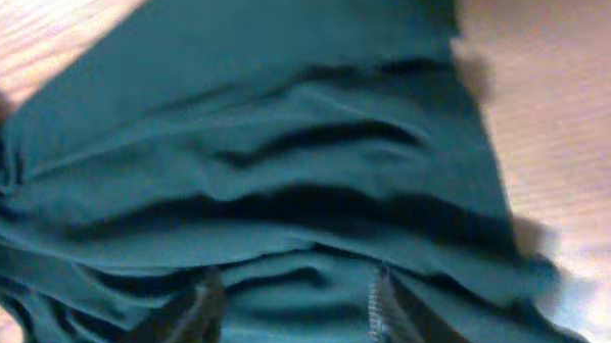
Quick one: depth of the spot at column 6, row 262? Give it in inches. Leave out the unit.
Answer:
12.8
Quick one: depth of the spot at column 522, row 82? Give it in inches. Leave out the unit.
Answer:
6.7
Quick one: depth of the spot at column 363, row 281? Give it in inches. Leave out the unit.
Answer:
8.5
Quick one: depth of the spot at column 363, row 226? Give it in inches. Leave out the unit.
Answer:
8.2
